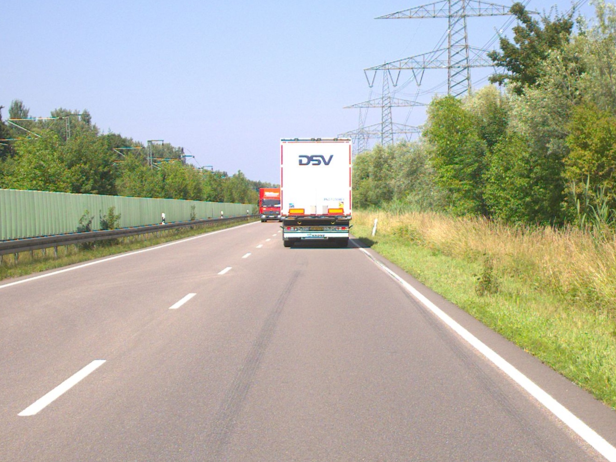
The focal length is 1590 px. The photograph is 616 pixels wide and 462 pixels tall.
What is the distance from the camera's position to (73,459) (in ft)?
31.3

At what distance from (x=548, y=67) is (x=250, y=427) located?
3614 cm

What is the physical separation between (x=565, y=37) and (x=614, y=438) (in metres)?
36.4

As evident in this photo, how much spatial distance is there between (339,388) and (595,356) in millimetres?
3113

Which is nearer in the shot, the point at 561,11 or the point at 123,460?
the point at 123,460

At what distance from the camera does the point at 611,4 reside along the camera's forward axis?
4300 centimetres

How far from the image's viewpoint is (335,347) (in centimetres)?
1691

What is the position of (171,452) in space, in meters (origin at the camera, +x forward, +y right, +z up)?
(9.87, -0.85, -1.36)

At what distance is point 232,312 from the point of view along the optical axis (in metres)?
22.1

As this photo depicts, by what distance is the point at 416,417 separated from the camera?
1134 cm

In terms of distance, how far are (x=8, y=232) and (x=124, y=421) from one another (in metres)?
26.2

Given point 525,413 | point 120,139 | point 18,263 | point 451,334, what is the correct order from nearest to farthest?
point 525,413, point 451,334, point 18,263, point 120,139

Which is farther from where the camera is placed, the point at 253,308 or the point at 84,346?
the point at 253,308

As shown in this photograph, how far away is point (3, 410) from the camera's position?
38.6ft

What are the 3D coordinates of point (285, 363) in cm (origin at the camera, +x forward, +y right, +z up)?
(1517, -21, -126)

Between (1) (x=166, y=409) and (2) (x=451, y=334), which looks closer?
(1) (x=166, y=409)

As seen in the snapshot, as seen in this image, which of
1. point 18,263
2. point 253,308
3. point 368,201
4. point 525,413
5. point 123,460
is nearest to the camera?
point 123,460

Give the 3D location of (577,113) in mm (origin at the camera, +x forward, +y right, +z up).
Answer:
(43667, 7422, 3213)

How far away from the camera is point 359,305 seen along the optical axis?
79.0ft

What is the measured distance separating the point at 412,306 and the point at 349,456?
1438 centimetres

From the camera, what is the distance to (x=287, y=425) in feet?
36.0

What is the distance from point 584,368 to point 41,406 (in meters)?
4.91

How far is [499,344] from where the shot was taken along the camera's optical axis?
17.3 meters
